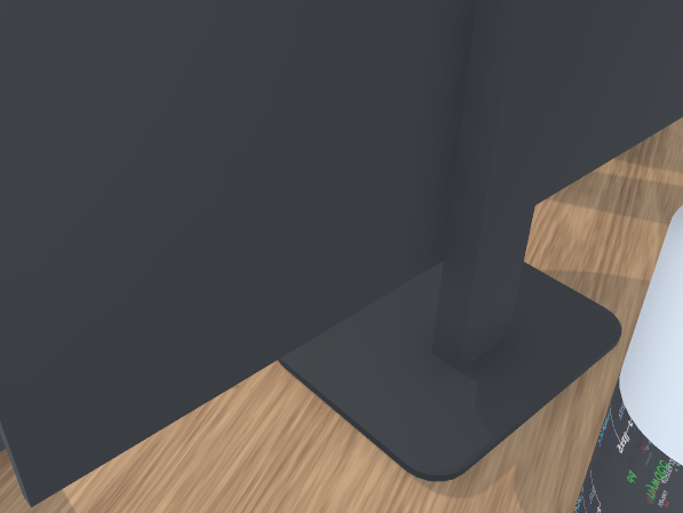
Operator: depth from camera for the monitor at pixel (269, 195)
(Unit: inches) A rough figure will do. Don't use digits.
Robot: Fifteen inches.
Operator: Given the spot at (164, 393) and the spot at (525, 360), return the one closer to the camera.
Robot: The spot at (164, 393).
Operator: Estimate how far the monitor at pixel (269, 195) lies from the spot at (573, 159) in the physical scene. (Unit: inches) A rough figure will do. Don't use digits.
Robot: Eleven inches.
Operator: I'd like the distance from the camera to the spot at (573, 159). (Unit: inches) A rough figure will do. Don't use digits.
Robot: Twenty-three inches.
Operator: What's the camera's distance to the spot at (433, 496) (inches)? A rough figure will do. Don't use digits.
Robot: Nineteen inches.
Operator: Which has more distance from the camera: the spot at (557, 266) or the spot at (505, 339)?
Robot: The spot at (557, 266).
